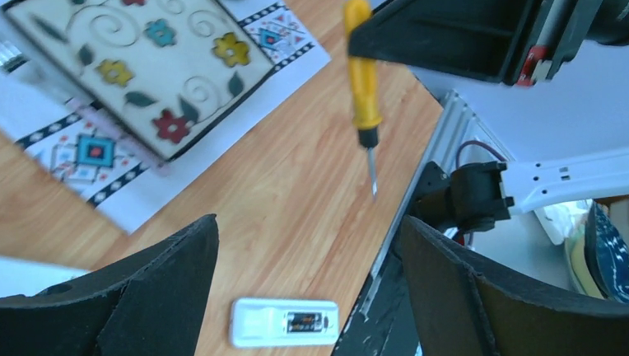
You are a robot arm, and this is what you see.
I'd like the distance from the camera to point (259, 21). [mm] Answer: 522 mm
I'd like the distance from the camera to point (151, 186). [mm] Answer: 371 mm
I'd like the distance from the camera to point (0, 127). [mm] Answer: 313 mm
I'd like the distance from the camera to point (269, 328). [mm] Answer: 377 mm
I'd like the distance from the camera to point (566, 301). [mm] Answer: 69 mm
